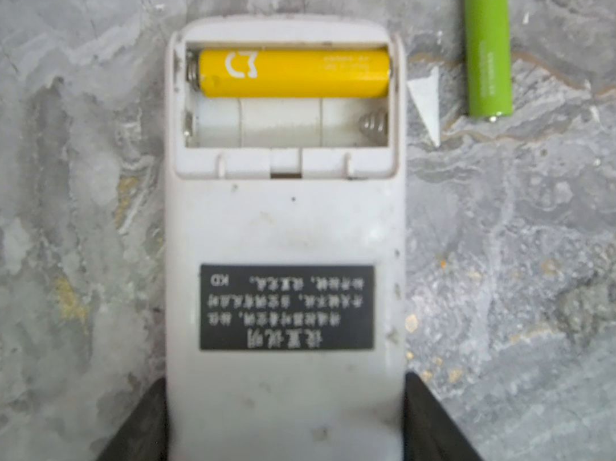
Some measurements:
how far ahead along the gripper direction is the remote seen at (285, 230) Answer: The remote seen at (285, 230): 7 mm.
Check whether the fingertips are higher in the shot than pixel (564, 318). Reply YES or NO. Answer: NO.
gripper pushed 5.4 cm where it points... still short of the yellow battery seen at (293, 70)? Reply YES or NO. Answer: NO.
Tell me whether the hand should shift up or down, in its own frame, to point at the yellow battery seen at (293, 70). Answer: You'd move up.
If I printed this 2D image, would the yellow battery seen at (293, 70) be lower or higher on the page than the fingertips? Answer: In the 2D image, the yellow battery seen at (293, 70) appears higher than the fingertips.
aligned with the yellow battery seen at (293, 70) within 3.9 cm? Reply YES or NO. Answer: NO.
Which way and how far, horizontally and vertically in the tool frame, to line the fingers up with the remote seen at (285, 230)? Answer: It's 1 mm right and 42 mm up in the gripper's frame.
